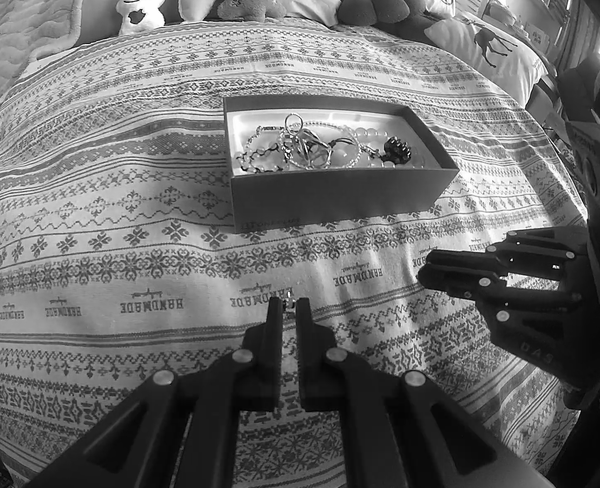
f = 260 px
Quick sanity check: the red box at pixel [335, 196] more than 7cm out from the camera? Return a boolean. true
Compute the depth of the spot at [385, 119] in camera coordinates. 21.1cm
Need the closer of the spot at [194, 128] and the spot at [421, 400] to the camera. the spot at [421, 400]
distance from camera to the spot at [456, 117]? 34.7cm
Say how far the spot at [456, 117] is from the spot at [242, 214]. 41.8cm
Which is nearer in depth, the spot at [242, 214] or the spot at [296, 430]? the spot at [296, 430]
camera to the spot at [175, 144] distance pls 19.3cm
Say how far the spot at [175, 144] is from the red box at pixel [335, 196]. 14.6cm
